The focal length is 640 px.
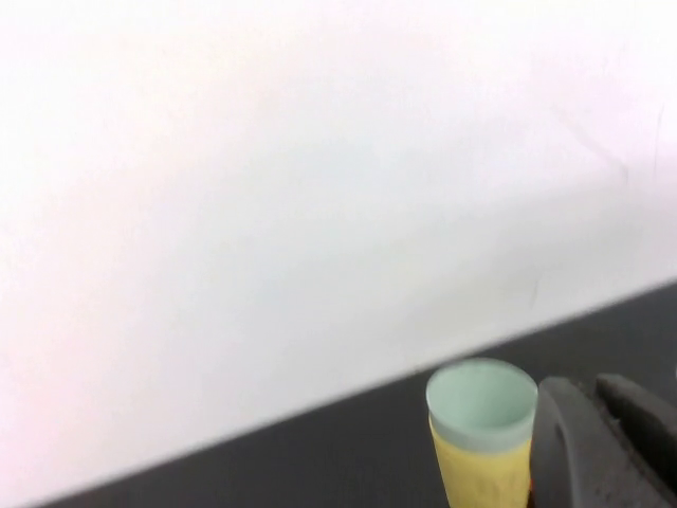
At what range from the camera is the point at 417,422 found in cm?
62.5

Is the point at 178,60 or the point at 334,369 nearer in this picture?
the point at 178,60

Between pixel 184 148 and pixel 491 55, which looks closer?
pixel 184 148

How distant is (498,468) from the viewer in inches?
17.57

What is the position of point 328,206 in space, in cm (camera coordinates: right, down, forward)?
(-1.1, -5.0, 59.2)

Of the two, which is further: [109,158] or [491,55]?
[491,55]

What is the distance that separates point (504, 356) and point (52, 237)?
46.8 centimetres

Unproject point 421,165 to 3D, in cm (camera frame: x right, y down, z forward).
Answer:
(7.7, -9.1, 61.4)

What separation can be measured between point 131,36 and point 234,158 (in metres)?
0.12

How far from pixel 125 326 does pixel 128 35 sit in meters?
0.24

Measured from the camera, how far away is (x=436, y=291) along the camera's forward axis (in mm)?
679

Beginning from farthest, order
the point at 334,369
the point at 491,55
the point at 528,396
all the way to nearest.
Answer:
1. the point at 334,369
2. the point at 491,55
3. the point at 528,396

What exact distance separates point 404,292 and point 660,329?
0.977ft

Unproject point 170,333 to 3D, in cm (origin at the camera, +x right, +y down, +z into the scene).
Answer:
(-15.2, 6.6, 57.8)

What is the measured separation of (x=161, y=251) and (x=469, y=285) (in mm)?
327

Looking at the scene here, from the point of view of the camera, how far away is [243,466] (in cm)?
60.1

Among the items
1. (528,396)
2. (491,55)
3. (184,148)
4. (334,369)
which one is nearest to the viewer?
(528,396)

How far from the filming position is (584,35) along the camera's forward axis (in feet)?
2.06

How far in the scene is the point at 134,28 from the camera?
471 mm

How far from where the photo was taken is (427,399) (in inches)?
18.87

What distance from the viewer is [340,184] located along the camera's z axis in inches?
23.15

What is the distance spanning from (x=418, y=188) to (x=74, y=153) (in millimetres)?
307

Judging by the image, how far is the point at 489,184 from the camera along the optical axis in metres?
0.65
